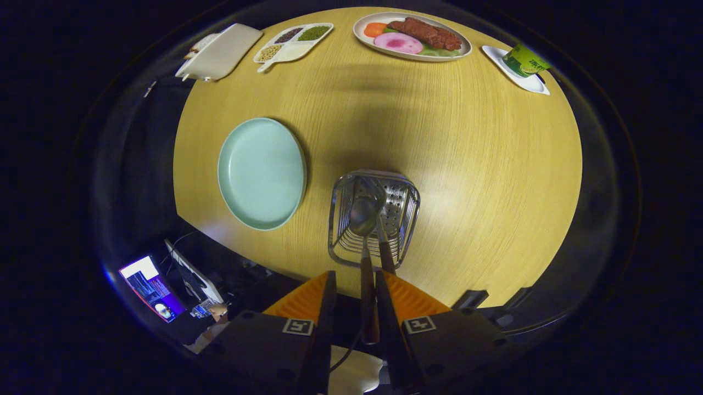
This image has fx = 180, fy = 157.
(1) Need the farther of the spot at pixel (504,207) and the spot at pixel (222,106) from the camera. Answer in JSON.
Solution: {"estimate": "spot at pixel (222,106)"}
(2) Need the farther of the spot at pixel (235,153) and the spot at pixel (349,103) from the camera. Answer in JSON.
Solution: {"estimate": "spot at pixel (235,153)"}
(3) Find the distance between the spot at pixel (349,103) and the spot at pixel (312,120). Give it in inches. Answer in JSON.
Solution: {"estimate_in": 2.5}
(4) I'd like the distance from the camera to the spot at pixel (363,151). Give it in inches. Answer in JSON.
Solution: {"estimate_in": 9.4}
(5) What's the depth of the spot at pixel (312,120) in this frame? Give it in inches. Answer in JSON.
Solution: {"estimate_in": 9.4}
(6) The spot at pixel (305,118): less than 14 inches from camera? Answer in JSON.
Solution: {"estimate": true}
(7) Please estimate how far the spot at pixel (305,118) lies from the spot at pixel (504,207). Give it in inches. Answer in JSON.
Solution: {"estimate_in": 13.7}
